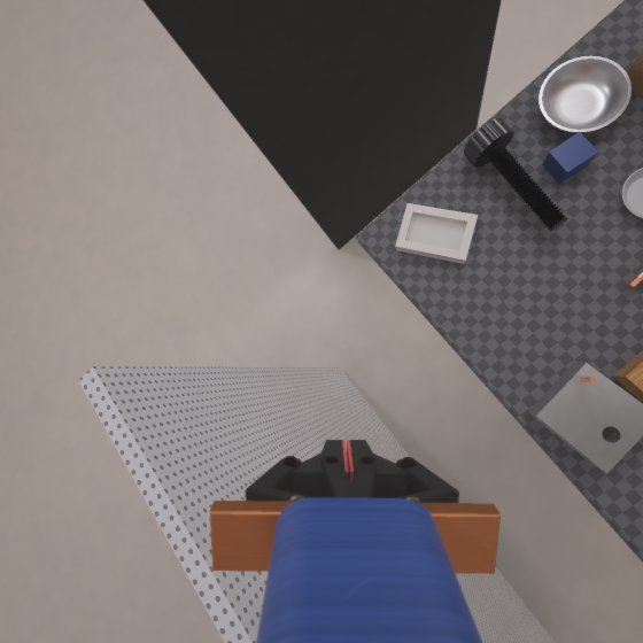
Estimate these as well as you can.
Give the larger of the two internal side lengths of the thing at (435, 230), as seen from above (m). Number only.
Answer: 0.06
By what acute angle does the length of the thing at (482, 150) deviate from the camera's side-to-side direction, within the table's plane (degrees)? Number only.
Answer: 57
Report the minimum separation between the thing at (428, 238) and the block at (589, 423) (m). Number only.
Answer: 0.15
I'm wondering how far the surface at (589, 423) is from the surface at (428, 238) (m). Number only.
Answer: 0.24
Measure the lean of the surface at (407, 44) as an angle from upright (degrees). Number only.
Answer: 0
